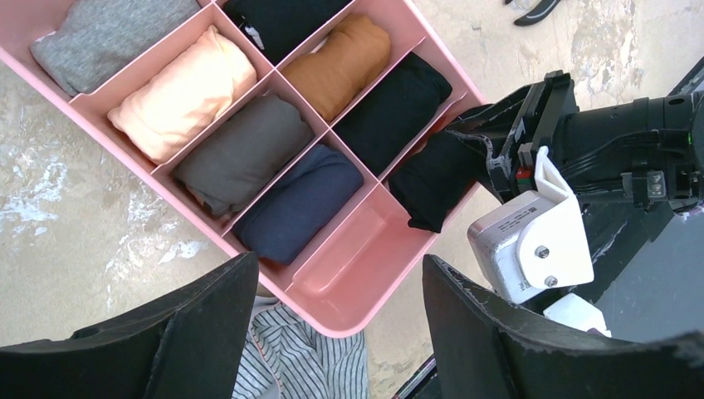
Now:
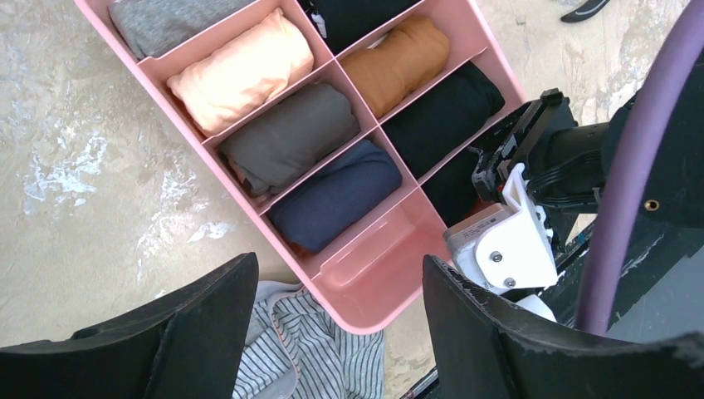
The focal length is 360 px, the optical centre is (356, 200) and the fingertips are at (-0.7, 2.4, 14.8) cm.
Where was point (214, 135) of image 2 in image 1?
[164, 162]
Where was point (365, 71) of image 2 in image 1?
[309, 76]
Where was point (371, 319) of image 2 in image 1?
[350, 321]
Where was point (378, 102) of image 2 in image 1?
[327, 105]
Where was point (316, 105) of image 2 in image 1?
[265, 117]
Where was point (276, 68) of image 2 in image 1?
[218, 87]
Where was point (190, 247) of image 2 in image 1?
[161, 268]
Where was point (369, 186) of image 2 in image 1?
[331, 190]
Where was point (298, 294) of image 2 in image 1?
[277, 306]
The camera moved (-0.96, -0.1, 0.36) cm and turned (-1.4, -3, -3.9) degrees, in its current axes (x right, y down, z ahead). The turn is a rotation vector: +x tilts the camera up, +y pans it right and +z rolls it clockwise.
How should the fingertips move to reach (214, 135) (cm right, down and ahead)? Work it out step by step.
In image 1: (164, 162)
Lens distortion: too large to triangulate
Depth ≈ 25.5 cm
Right of the camera = (x - centre x) × depth / focal length = (214 - 356) × 25.5 / 360 = -10.1 cm
Down from the camera = (y - centre y) × depth / focal length = (135 - 200) × 25.5 / 360 = -4.6 cm
From the fingertips = (right, down, depth) - fingertips = (-10.1, -4.6, 25.5) - (-0.7, 2.4, 14.8) = (-9.4, -7.0, 10.7) cm
Would closing now pinch that exact spot? no
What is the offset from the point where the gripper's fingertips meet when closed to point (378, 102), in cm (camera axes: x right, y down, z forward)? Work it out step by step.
In image 1: (327, 105)
Lens distortion: too large to triangulate
Depth ≈ 29.0 cm
Right of the camera = (x - centre x) × depth / focal length = (378 - 356) × 29.0 / 360 = 1.8 cm
Down from the camera = (y - centre y) × depth / focal length = (102 - 200) × 29.0 / 360 = -7.9 cm
From the fingertips = (right, down, depth) - fingertips = (1.8, -7.9, 29.0) - (-0.7, 2.4, 14.8) = (2.5, -10.3, 14.2) cm
Would closing now pinch that exact spot? no
